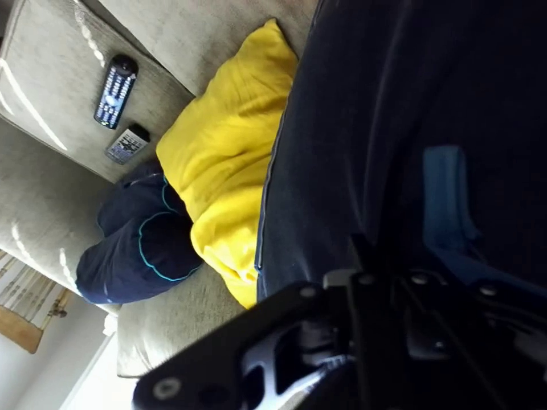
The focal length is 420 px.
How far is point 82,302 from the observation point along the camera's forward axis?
8.900ft

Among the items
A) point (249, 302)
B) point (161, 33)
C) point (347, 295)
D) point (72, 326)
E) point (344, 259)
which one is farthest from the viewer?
point (72, 326)

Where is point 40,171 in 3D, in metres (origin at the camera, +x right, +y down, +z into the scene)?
(-0.626, -0.090, 1.166)

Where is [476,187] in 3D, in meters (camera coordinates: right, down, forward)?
(0.072, -0.006, 0.145)

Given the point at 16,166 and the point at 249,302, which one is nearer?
the point at 249,302

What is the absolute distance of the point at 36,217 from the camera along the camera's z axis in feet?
3.87

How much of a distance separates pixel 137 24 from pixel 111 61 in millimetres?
108

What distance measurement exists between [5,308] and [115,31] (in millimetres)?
2597

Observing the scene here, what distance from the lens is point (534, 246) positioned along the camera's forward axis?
136 millimetres

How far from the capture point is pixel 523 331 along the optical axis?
0.10 metres

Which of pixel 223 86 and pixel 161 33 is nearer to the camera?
pixel 223 86

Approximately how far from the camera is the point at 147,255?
849mm

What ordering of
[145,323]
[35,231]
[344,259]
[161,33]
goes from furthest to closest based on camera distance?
[35,231] > [145,323] > [161,33] > [344,259]

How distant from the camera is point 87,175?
122.3 centimetres

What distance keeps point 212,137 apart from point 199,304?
16.45 inches

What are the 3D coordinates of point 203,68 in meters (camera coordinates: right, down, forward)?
(-0.120, -0.234, 0.724)

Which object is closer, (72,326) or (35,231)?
(35,231)

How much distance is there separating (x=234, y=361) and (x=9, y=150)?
1259 mm

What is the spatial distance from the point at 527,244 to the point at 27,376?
131.34 inches

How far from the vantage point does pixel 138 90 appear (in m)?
0.83

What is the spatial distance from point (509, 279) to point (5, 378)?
3.37 meters

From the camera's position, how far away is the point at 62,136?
1076mm

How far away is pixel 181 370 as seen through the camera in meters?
0.09
